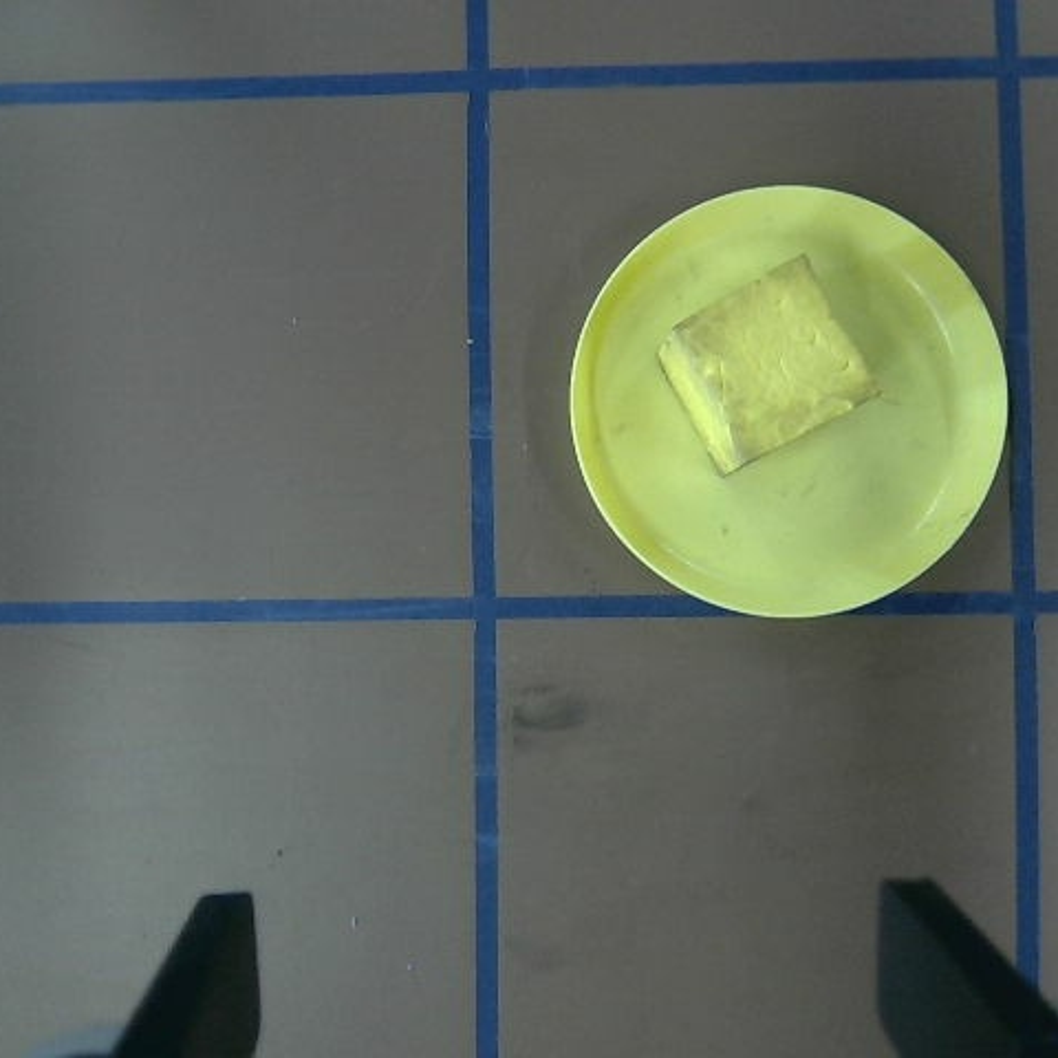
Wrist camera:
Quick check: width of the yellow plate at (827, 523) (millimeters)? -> roughly 184 mm
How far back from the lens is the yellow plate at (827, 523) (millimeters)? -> roughly 444 mm
